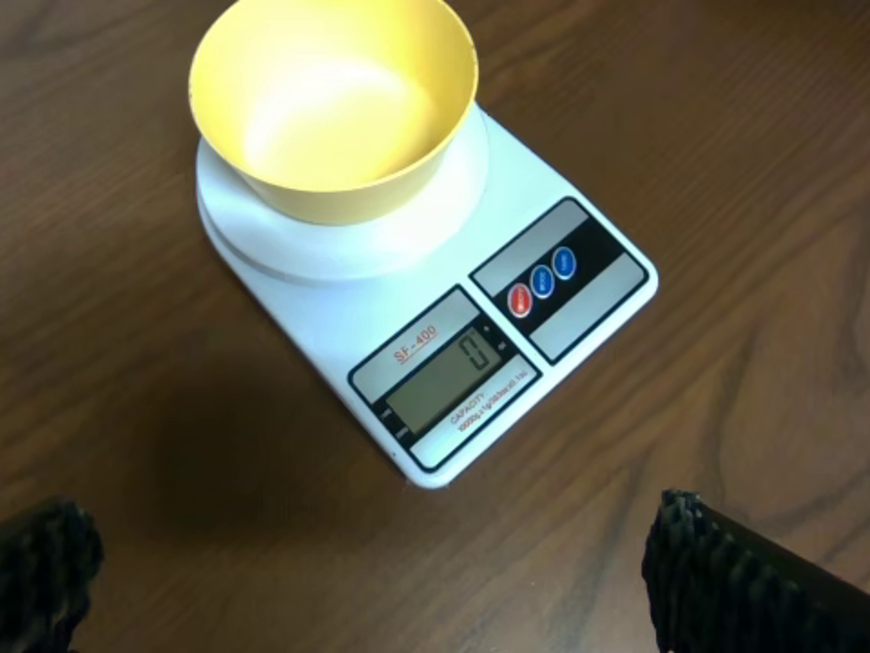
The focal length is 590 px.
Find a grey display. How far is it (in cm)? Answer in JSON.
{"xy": [466, 361], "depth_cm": 25.9}
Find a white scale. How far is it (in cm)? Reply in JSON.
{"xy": [446, 302], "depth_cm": 26.7}
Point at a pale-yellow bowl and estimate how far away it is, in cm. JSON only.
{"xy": [332, 80], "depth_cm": 29.0}
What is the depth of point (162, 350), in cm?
28.6
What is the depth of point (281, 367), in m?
0.281
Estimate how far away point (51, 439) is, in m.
0.271
